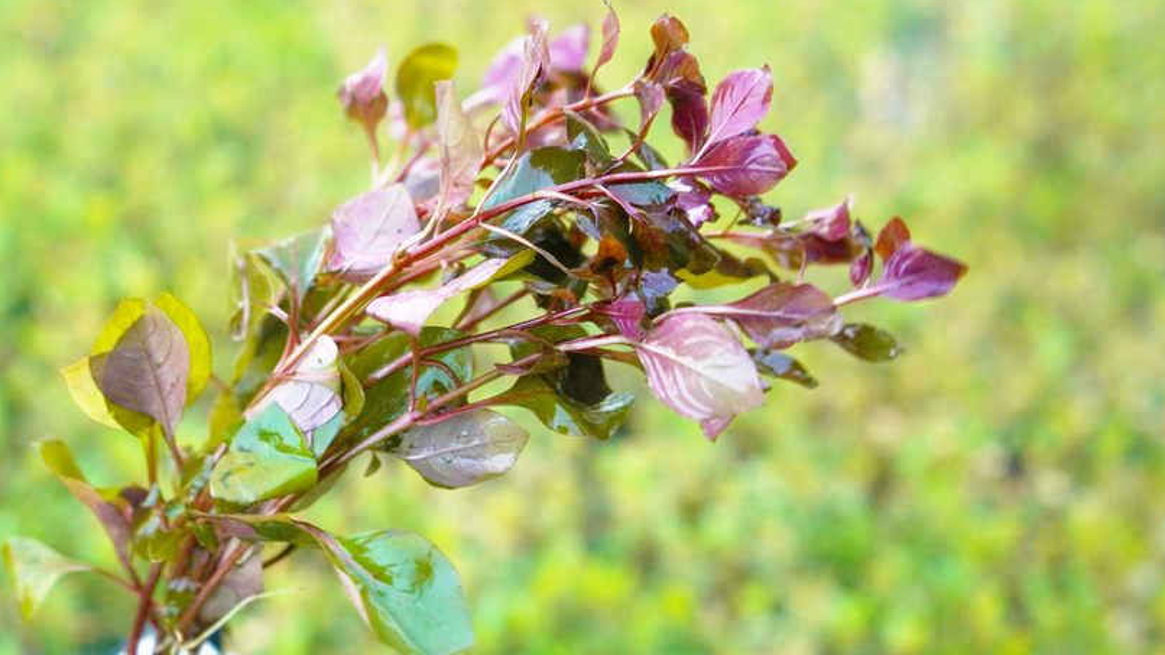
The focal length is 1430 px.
Jaw opening for the plant cutting?
(a) 3.0 in (b) 1.2 in (c) 0.8 in (d) 1.9 in
a
Depth estimate for the plant cutting, please.
(a) 31.1 in (b) 18.2 in (c) 10.6 in
c
Hey, how wide's the red leaf near (700, 367) in inches?
0.9 in
Before I do anything, I need to know how wide the green leaf near (403, 590) is. [inches]
0.7 in
